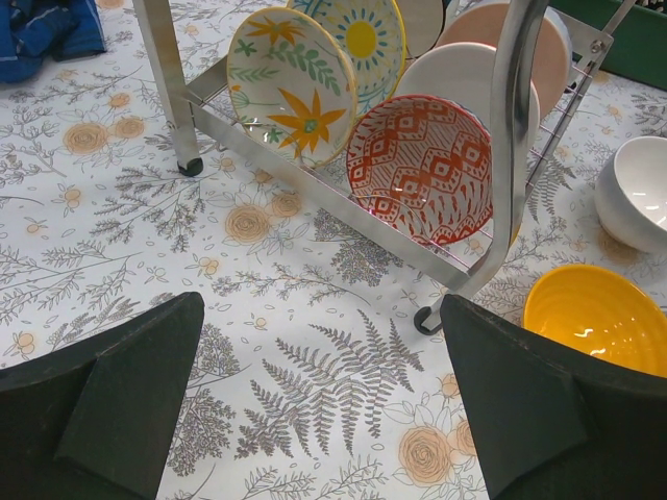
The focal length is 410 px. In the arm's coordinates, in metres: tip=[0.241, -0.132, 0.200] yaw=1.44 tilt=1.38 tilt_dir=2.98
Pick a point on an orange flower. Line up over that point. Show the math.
Orange flower: pixel (309, 124)
Spot straight below the gripper: (288, 392)
Offset right in the image ≈ 0.003 m
Offset up in the image ≈ 0.219 m
Image right, in the arm's axes = (cos(yaw), sin(yaw)) = (cos(1.44), sin(1.44)) = (0.130, 0.991)
Image up, in the arm's axes = (-sin(yaw), cos(yaw)) = (-0.991, 0.130)
Move = offset right · image right + offset up · image up = 0.003 · (0.130, 0.991) + 0.219 · (-0.991, 0.130) = (-0.217, 0.031) m
New position = tip + move = (0.241, -0.132) + (-0.217, 0.031) = (0.024, -0.101) m
Distance to move = √((-0.217)² + 0.031²) = 0.219 m
Lined up already (within 0.02 m)? 0.219 ≥ 0.02, so no
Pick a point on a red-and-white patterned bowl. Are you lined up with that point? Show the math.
Red-and-white patterned bowl: pixel (418, 150)
Spot straight below the gripper: (288, 392)
Offset right in the image ≈ 0.087 m
Offset up in the image ≈ 0.171 m
Image right, in the arm's axes = (cos(yaw), sin(yaw)) = (cos(1.44), sin(1.44)) = (0.130, 0.991)
Image up, in the arm's axes = (-sin(yaw), cos(yaw)) = (-0.991, 0.130)
Move = offset right · image right + offset up · image up = 0.087 · (0.130, 0.991) + 0.171 · (-0.991, 0.130) = (-0.158, 0.108) m
New position = tip + move = (0.241, -0.132) + (-0.158, 0.108) = (0.083, -0.024) m
Distance to move = √((-0.158)² + 0.108²) = 0.191 m
Lined up (within 0.02 m)? 0.191 ≥ 0.02, so no
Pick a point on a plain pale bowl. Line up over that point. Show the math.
Plain pale bowl: pixel (642, 155)
Spot straight below the gripper: (288, 392)
Offset right in the image ≈ 0.335 m
Offset up in the image ≈ 0.226 m
Image right, in the arm's axes = (cos(yaw), sin(yaw)) = (cos(1.44), sin(1.44)) = (0.130, 0.991)
Image up, in the arm's axes = (-sin(yaw), cos(yaw)) = (-0.991, 0.130)
Move = offset right · image right + offset up · image up = 0.335 · (0.130, 0.991) + 0.226 · (-0.991, 0.130) = (-0.180, 0.361) m
New position = tip + move = (0.241, -0.132) + (-0.180, 0.361) = (0.061, 0.229) m
Distance to move = √((-0.180)² + 0.361²) = 0.403 m
Lined up already (within 0.02 m)? 0.403 ≥ 0.02, so no
